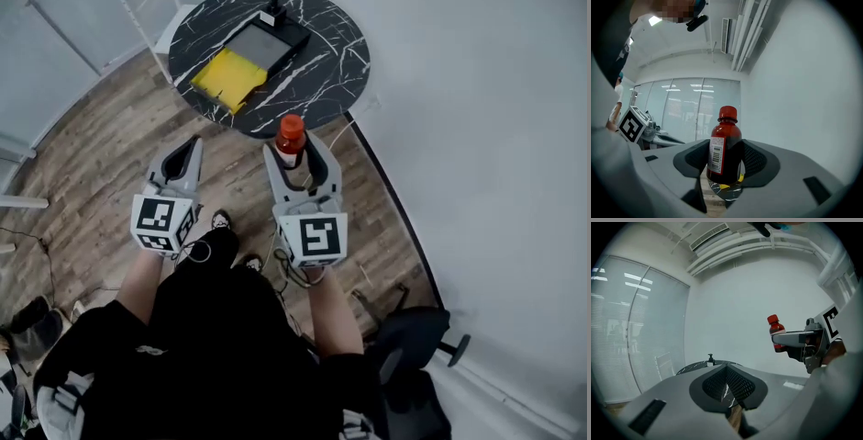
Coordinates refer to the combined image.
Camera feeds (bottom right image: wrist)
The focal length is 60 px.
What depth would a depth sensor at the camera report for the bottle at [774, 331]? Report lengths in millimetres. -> The distance from the camera to the bottle at [774, 331] comes out to 147 millimetres.
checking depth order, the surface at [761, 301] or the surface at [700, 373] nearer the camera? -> Measured from the camera, the closer of the surface at [761, 301] and the surface at [700, 373] is the surface at [700, 373].
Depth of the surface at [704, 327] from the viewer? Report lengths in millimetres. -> By my estimate, the surface at [704, 327] is 1198 millimetres from the camera.
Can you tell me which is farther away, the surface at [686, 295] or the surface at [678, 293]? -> Of the surface at [686, 295] and the surface at [678, 293], the camera is farther from the surface at [686, 295].
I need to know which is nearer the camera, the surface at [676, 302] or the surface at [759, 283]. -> Of the surface at [759, 283] and the surface at [676, 302], the one nearer the lens is the surface at [759, 283].
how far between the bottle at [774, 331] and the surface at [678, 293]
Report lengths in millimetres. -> The 3D distance between the bottle at [774, 331] and the surface at [678, 293] comes to 1719 millimetres.
